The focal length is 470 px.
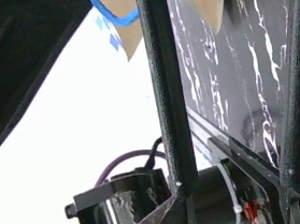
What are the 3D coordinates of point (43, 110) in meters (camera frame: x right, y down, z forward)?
(-0.148, 0.000, 0.732)

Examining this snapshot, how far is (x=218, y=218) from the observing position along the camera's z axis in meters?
0.428

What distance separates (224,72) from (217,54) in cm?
1.8

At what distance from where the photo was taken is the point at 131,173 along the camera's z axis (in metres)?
0.430

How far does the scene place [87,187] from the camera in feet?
2.489

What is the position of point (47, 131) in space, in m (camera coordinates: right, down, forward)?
(-0.144, 0.030, 0.737)

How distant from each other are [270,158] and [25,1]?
19.7cm

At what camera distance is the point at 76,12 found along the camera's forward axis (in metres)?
0.232

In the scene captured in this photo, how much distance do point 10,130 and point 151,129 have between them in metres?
0.545

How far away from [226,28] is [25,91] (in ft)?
0.598

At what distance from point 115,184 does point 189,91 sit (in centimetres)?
21.1

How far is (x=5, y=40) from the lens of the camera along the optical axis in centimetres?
21.9

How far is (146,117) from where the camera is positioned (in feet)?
2.463

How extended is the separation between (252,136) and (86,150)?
421 millimetres

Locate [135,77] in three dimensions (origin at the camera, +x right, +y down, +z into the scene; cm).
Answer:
(-1.7, -5.1, 73.7)

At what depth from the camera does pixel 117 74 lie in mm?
733

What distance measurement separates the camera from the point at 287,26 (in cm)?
24.0

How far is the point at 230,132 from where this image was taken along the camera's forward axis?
0.439 meters
